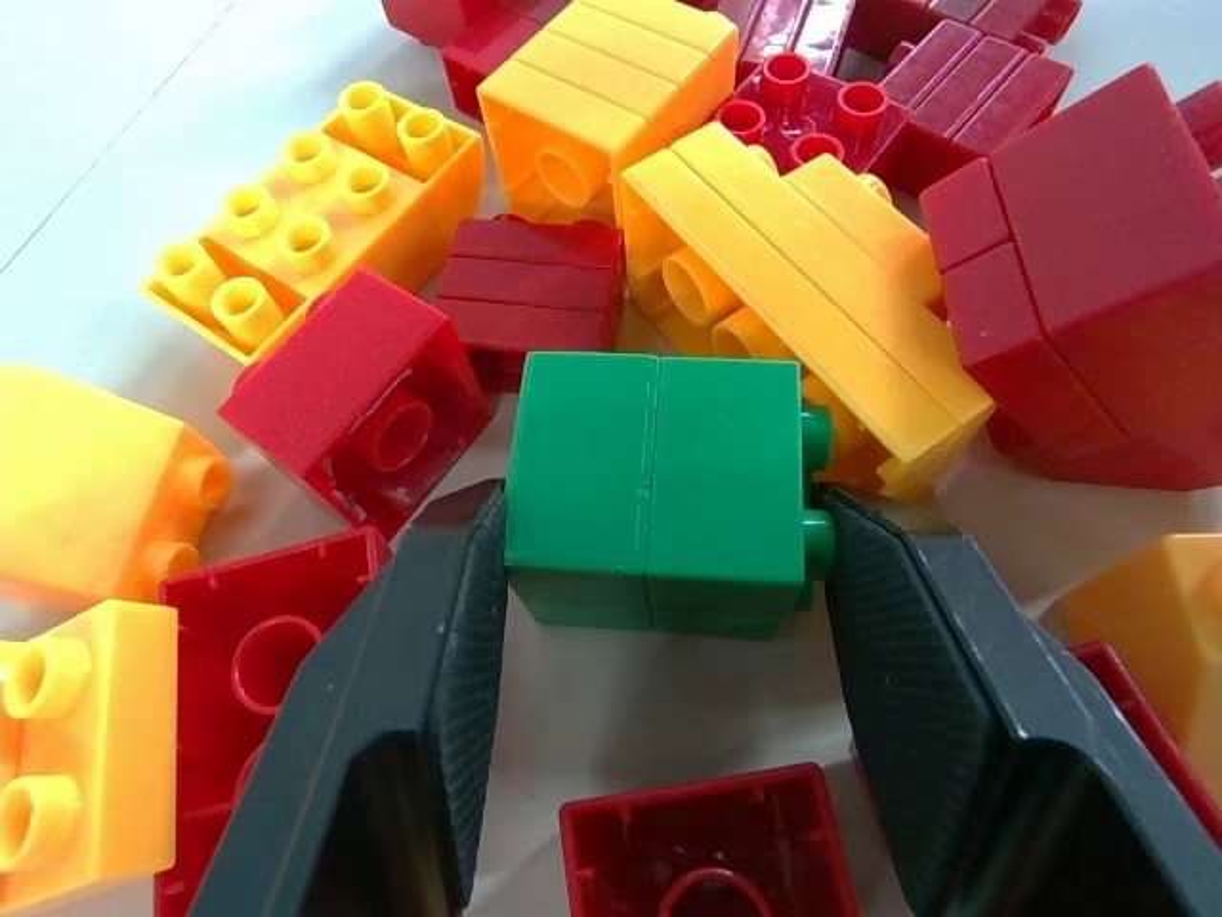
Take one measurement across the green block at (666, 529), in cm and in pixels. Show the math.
Actual span ≈ 3.8 cm
Edge pixels: (662, 631), (675, 358)
Span in the image = √((675 - 662)² + (631 - 358)²) = 273 px
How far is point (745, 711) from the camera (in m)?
0.102
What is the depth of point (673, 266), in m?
0.119
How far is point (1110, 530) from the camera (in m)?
0.111
